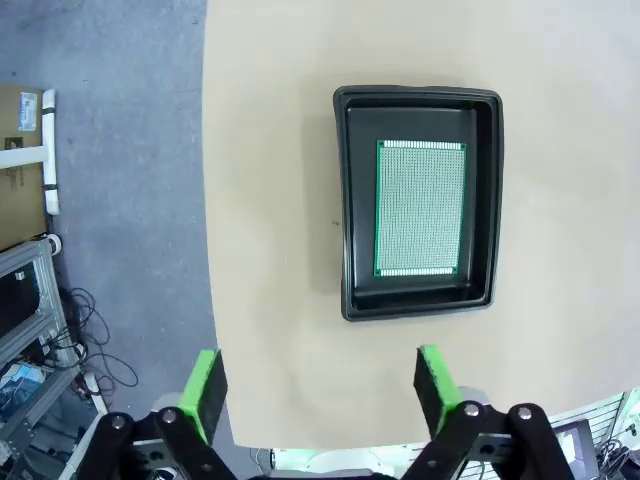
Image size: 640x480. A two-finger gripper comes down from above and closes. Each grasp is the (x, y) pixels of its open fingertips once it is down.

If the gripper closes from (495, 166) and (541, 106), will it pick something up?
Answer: No

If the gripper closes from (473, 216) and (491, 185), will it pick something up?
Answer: No

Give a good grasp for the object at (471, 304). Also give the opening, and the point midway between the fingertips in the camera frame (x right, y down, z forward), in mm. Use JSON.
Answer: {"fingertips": [[320, 161], [360, 164]], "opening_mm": 33, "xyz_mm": [17, -66, 285]}

